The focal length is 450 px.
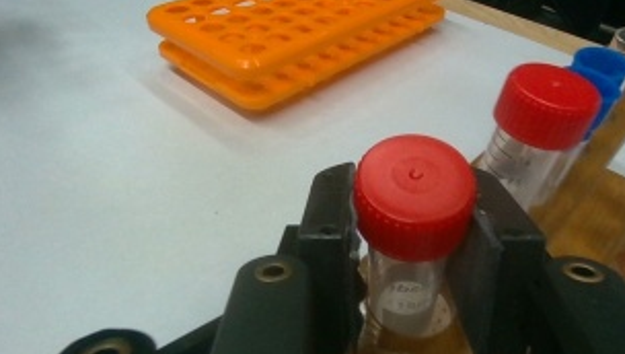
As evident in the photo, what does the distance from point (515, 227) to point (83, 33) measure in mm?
450

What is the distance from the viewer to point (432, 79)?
1.178 ft

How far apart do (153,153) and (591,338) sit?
0.915 feet

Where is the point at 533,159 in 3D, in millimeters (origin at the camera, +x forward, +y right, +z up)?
(96, 50, 4)

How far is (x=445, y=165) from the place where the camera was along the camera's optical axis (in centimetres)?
8.4

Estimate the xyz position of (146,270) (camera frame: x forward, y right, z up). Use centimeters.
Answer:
(22.5, -7.9, -4.5)

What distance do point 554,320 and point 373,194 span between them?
0.036m

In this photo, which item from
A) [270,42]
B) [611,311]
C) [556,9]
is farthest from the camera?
[556,9]

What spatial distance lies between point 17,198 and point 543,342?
0.923 ft

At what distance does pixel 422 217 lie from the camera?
7.7 centimetres

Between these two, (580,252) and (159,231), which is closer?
(580,252)

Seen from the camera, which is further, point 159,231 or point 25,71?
point 25,71

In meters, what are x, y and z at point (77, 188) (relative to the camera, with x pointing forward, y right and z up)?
(0.271, -0.134, -0.007)

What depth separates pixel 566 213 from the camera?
12.9 cm

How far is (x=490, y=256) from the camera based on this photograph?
7.1cm

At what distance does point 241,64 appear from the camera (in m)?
0.284

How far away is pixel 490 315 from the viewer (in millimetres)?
74

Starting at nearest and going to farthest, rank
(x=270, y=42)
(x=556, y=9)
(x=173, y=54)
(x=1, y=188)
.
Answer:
(x=1, y=188) → (x=270, y=42) → (x=173, y=54) → (x=556, y=9)

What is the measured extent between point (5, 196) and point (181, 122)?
0.108 meters

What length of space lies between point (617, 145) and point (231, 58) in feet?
0.722

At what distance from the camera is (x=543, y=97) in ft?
0.292

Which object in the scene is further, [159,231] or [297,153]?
[297,153]

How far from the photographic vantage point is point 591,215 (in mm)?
220
